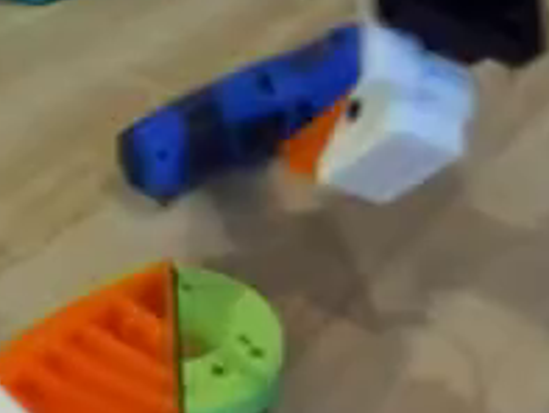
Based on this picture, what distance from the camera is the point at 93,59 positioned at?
64.4cm

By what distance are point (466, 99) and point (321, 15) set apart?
346mm

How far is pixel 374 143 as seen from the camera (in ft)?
1.246

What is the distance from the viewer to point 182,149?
1.673ft

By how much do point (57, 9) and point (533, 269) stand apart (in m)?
0.379

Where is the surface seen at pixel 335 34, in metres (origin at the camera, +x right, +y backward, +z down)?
(0.034, -0.595, -0.098)

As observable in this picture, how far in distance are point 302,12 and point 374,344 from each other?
34.0cm

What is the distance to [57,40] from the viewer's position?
66.3 centimetres

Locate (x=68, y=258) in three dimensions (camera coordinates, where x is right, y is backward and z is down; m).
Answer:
(-0.098, -0.474, 0.024)

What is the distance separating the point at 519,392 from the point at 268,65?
0.751 feet

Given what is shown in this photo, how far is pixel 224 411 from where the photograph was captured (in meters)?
0.382

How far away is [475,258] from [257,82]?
14.8cm

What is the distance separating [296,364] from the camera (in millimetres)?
429

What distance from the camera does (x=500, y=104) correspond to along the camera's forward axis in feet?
2.073

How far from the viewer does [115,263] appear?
47.3 centimetres

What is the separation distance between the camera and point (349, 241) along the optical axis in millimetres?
504

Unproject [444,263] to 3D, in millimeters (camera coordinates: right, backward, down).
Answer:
(80, -495, 28)
